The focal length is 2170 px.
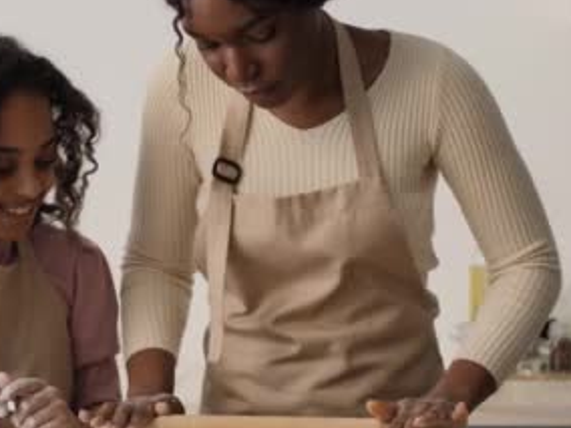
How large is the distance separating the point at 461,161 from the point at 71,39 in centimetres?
140

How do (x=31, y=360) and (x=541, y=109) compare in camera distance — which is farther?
(x=541, y=109)

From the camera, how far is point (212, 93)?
248 cm

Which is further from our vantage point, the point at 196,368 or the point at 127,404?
the point at 196,368

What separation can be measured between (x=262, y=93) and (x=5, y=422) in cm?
44

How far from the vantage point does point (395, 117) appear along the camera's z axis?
2.42 metres

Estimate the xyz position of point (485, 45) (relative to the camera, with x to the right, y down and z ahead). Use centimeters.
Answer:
(33, -28, 362)

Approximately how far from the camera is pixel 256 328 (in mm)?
2498

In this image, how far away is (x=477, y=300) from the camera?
3.56m

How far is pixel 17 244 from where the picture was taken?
2456 mm

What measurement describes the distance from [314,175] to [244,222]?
95 mm

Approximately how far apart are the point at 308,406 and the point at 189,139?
33cm

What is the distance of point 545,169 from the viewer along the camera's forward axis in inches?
142

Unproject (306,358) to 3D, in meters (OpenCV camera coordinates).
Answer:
(0.02, 0.17, 2.49)

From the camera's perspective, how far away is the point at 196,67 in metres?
2.49

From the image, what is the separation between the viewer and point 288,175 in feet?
8.08

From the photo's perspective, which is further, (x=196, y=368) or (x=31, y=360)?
(x=196, y=368)

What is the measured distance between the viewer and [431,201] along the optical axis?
8.27 ft

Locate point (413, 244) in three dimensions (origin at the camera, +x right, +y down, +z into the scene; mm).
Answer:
(144, 34, 2465)

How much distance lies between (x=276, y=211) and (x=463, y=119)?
9.2 inches

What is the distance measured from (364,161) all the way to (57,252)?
37 centimetres
